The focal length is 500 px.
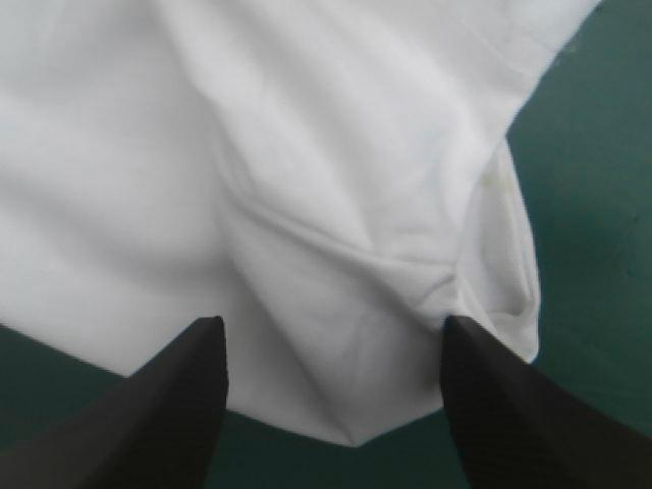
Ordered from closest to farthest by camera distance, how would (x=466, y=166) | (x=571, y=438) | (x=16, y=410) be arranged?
(x=571, y=438), (x=466, y=166), (x=16, y=410)

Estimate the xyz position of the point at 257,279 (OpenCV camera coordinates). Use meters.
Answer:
(-0.018, 0.015, 0.132)

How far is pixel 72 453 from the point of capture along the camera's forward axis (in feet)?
0.221

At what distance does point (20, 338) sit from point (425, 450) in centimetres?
13.0

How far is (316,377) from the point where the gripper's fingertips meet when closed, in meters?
0.017

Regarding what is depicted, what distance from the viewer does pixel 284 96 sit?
119 millimetres

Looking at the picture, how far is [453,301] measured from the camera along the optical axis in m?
0.121

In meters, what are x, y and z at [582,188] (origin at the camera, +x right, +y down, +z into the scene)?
(0.058, -0.007, 0.115)

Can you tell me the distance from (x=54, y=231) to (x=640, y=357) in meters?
0.157

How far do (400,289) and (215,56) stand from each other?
2.80 inches

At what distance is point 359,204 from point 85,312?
0.089 meters

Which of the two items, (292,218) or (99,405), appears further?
(292,218)

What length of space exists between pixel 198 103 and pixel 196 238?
36 mm

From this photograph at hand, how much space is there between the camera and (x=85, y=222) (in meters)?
0.140

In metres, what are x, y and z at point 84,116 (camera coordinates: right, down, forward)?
(-0.062, -0.027, 0.131)

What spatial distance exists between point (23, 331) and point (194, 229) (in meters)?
0.068

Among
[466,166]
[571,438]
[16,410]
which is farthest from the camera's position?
[16,410]

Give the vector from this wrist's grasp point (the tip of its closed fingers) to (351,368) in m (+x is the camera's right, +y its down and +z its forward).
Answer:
(0.006, 0.007, 0.011)

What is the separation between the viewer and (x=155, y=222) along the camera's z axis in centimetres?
13.6

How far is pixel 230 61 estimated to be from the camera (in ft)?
0.391

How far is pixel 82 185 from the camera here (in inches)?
5.38

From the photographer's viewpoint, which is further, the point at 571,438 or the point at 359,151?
the point at 359,151

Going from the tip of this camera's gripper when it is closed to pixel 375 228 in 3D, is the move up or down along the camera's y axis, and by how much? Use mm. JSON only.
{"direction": "up", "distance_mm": 30}

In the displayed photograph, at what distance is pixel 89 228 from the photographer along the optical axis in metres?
0.140

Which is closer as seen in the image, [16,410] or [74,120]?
[74,120]

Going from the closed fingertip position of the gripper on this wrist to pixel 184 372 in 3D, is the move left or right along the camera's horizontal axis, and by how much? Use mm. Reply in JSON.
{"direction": "left", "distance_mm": 27}

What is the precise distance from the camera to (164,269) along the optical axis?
140mm
